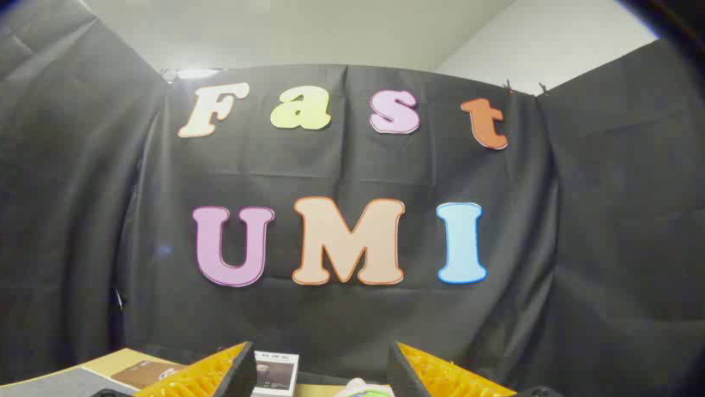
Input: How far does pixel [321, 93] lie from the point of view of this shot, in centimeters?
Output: Approx. 117.3 cm.
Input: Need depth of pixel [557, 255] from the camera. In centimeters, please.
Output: Approx. 89.6 cm.
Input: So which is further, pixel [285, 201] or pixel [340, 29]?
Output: Pixel [340, 29].
